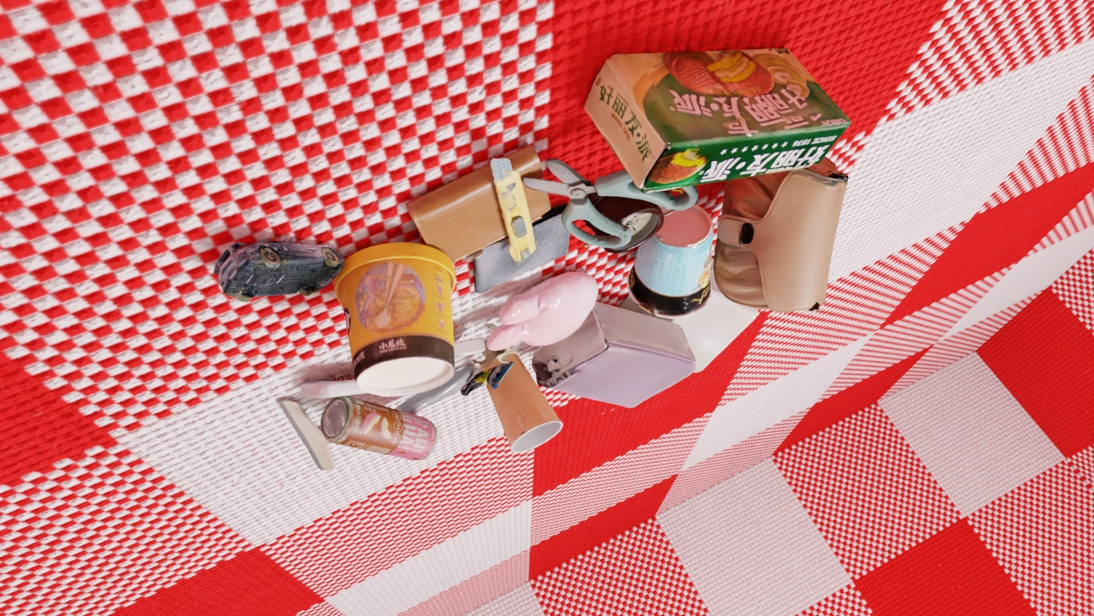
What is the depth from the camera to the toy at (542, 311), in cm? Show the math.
Edges: (486, 344), (597, 287)
Real size across the view ~ 15.6 cm
Size in pixels = sqrt((597 - 486)**2 + (344 - 287)**2) = 125 px
Focal length ~ 780 px
Distance from the camera = focal length * real size / size in pixels = 780 * 15.6 / 125 = 97.3 cm
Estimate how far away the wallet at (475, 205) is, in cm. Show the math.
Edges: (416, 228), (542, 169)
Real size across the view ~ 13.5 cm
Size in pixels = sqrt((542 - 416)**2 + (228 - 169)**2) = 139 px
Distance from the camera = focal length * real size / size in pixels = 780 * 13.5 / 139 = 75.8 cm
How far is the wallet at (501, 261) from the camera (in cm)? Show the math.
Edges: (474, 281), (565, 228)
Real size across the view ~ 11.7 cm
Size in pixels = sqrt((565 - 474)**2 + (281 - 228)**2) = 105 px
Distance from the camera = focal length * real size / size in pixels = 780 * 11.7 / 105 = 86.9 cm
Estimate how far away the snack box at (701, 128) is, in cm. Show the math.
Edges: (595, 125), (844, 113)
Real size across the view ~ 23.6 cm
Size in pixels = sqrt((844 - 595)**2 + (125 - 113)**2) = 249 px
Distance from the camera = focal length * real size / size in pixels = 780 * 23.6 / 249 = 73.9 cm
